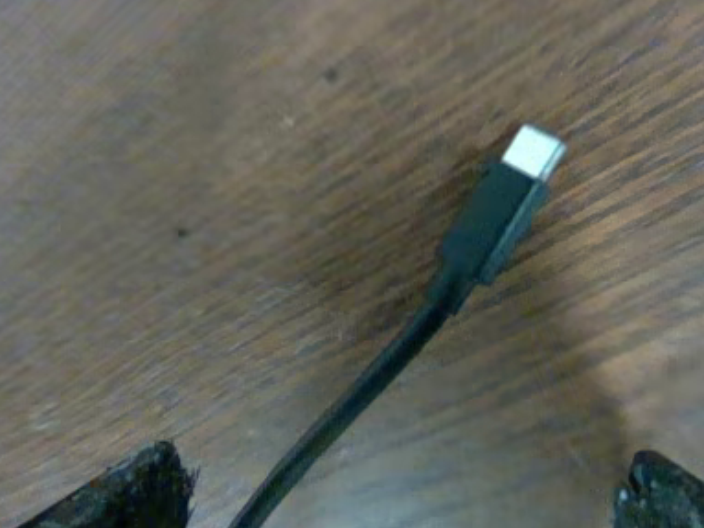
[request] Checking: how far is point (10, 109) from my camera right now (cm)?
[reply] 15.0 cm.
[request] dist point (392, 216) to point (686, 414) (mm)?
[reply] 64 mm.
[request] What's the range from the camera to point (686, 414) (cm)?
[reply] 9.9 cm.
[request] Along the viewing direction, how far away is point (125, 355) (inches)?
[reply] 5.8 in.
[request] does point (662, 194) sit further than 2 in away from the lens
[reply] Yes.
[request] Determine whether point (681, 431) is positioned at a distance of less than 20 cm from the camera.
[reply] Yes.
